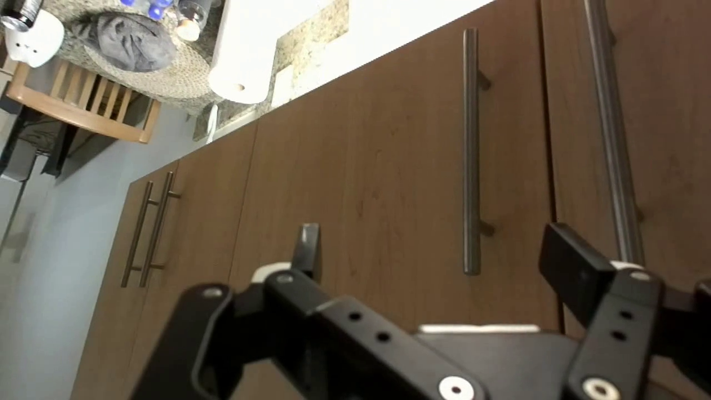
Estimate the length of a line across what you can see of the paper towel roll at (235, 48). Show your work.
True span ≈ 15.6 cm
Opposite edges: (215, 45), (274, 56)
Apparent span = √((274 - 215)² + (56 - 45)²) = 60 px
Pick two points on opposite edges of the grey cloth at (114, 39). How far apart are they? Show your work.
True span ≈ 27.3 cm
Opposite edges: (76, 35), (176, 48)
Apparent span = √((176 - 76)² + (48 - 35)²) = 101 px
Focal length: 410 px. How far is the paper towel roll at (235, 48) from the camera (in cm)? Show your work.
Depth = focal length · true span / apparent span = 410 · 15.6 / 60 = 106.6 cm
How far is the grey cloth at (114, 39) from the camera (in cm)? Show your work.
Depth = focal length · true span / apparent span = 410 · 27.3 / 101 = 110.8 cm
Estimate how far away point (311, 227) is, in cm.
15.3
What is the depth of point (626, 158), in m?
0.230
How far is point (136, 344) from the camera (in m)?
0.682
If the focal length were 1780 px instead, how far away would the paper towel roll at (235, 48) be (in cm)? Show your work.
Depth = focal length · true span / apparent span = 1780 · 15.6 / 60 = 462.8 cm
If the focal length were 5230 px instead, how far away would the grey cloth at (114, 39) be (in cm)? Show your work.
Depth = focal length · true span / apparent span = 5230 · 27.3 / 101 = 1413.7 cm
